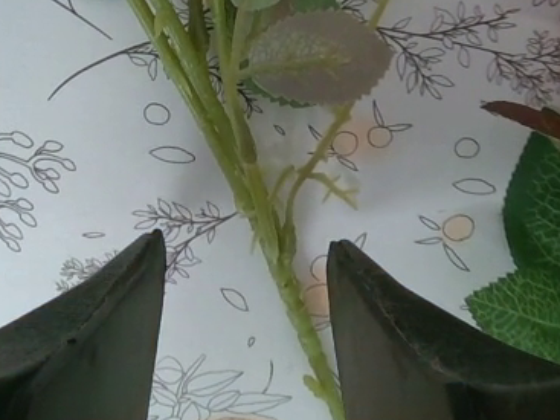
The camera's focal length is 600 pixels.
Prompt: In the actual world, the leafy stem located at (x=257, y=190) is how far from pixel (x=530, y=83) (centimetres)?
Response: About 7.3 centimetres.

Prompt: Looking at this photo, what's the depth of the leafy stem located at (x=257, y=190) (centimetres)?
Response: The depth is 15.2 centimetres.

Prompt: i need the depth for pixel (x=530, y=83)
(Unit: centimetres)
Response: 15.1 centimetres from the camera.

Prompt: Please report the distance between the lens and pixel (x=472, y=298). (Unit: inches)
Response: Estimated at 6.2 inches.

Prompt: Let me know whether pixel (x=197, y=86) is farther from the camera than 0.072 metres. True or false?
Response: True

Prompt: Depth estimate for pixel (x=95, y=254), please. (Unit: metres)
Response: About 0.162 metres.

